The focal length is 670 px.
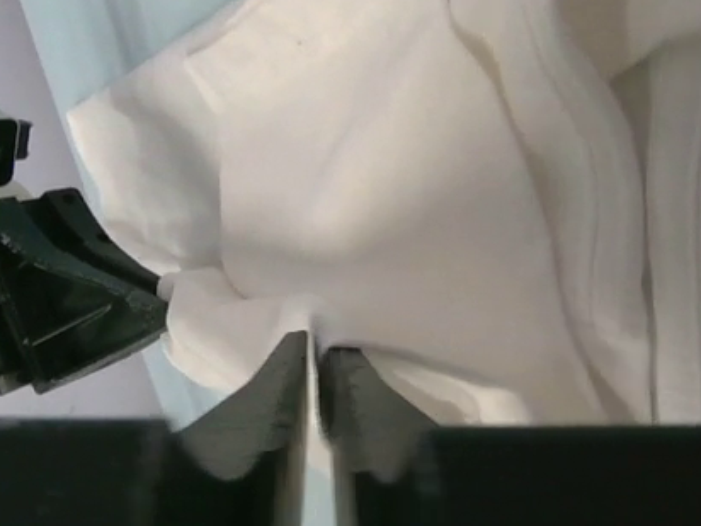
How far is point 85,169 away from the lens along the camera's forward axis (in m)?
0.69

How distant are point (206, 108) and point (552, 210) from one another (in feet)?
0.67

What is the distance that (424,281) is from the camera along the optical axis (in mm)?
207

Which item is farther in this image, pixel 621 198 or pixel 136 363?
pixel 136 363

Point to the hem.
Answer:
(310, 324)

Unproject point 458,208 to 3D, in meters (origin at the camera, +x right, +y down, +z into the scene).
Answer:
(0.029, -0.015, 0.179)

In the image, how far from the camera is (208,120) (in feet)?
1.04

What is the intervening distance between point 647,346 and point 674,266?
0.070 feet

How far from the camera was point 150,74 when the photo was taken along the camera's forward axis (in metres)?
0.37

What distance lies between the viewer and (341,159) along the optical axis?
0.729ft

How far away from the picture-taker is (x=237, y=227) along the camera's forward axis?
1.050ft

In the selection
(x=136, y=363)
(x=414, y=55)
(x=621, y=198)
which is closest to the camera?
(x=621, y=198)

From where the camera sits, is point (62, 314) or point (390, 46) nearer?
point (390, 46)

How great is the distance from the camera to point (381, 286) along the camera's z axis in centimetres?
22.9

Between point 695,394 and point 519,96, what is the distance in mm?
71

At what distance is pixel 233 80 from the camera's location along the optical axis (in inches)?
10.25

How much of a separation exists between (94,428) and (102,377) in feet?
3.21

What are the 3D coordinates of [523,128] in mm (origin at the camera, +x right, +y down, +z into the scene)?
(38, -30, 148)
